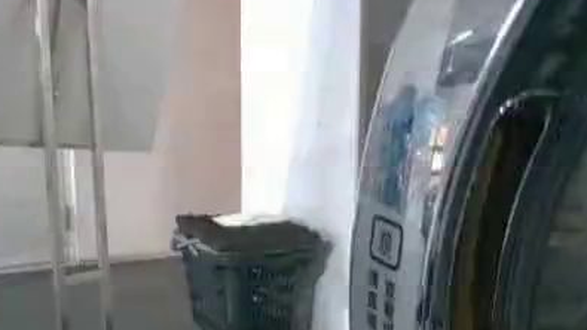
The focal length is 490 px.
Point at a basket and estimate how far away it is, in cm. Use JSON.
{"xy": [251, 265], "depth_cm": 144.3}
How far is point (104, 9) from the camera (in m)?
1.15
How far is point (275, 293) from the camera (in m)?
1.52
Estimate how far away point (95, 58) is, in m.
1.15
